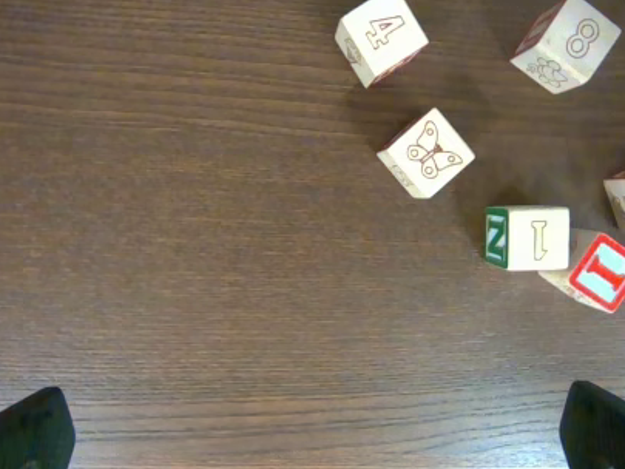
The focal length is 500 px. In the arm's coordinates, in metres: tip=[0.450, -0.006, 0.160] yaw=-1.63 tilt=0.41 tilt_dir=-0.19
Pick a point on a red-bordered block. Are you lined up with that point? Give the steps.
Red-bordered block: pixel (608, 270)
Spot straight below the gripper: (300, 283)
Gap right in the picture: about 0.150 m
Gap up in the picture: about 0.011 m
Picture right, in the arm's axes = (cos(yaw), sin(yaw)) = (cos(-1.63), sin(-1.63)) = (-0.059, -0.998)
Picture up, in the arm's axes = (-sin(yaw), cos(yaw)) = (0.998, -0.059)
Move = gap right * picture right + gap up * picture up = 0.150 * (-0.059, -0.998) + 0.011 * (0.998, -0.059) = (0.002, -0.150) m
Goal = tip + move = (0.450, -0.006) + (0.002, -0.150) = (0.452, -0.156) m
Distance to move = sqrt(0.002^2 + (-0.150)^2) = 0.150 m
Lined up (within 0.02 m)? 0.150 >= 0.02, so no
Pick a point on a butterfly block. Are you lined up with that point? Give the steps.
Butterfly block: pixel (571, 36)
Spot straight below the gripper: (300, 283)
Gap right in the picture: about 0.124 m
Gap up in the picture: about 0.121 m
Picture right, in the arm's axes = (cos(yaw), sin(yaw)) = (cos(-1.63), sin(-1.63)) = (-0.059, -0.998)
Picture up, in the arm's axes = (-sin(yaw), cos(yaw)) = (0.998, -0.059)
Move = gap right * picture right + gap up * picture up = 0.124 * (-0.059, -0.998) + 0.121 * (0.998, -0.059) = (0.113, -0.131) m
Goal = tip + move = (0.450, -0.006) + (0.113, -0.131) = (0.563, -0.137) m
Distance to move = sqrt(0.113^2 + (-0.131)^2) = 0.173 m
Lined up (within 0.02 m)? 0.173 >= 0.02, so no
